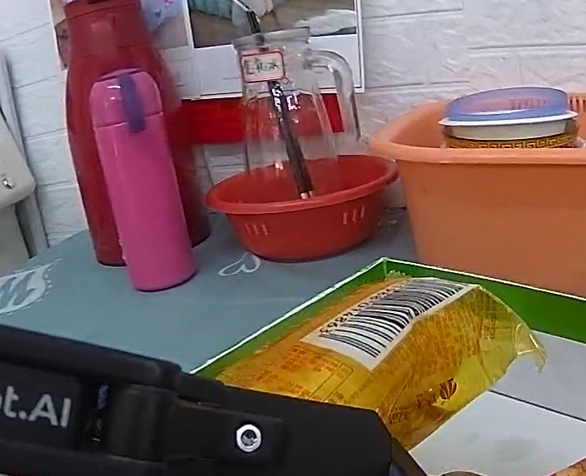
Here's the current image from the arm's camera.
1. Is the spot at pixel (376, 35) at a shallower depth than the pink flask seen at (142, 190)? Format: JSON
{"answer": false}
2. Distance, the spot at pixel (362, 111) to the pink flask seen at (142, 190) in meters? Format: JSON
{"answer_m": 0.255}
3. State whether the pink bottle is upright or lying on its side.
The pink bottle is standing upright.
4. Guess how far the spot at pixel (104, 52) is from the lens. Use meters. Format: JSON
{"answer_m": 0.596}
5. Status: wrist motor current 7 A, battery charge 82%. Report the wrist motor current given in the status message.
The wrist motor current is 7 A.
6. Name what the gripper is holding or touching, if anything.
Nothing clearly visible
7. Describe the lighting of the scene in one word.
Bright
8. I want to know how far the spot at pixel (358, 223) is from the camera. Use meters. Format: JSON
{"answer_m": 0.560}
